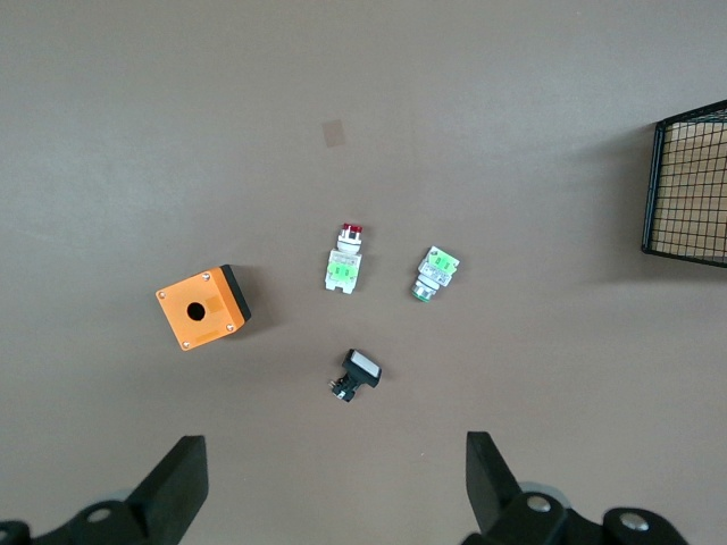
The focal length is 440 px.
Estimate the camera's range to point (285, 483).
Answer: 60.9 cm.
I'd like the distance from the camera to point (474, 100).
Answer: 51.7 cm.
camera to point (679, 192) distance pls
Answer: 52.2 cm.
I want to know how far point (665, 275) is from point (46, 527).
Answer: 91.5 cm.
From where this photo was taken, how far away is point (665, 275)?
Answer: 54.6 cm.
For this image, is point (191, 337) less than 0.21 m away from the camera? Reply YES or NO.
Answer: NO.
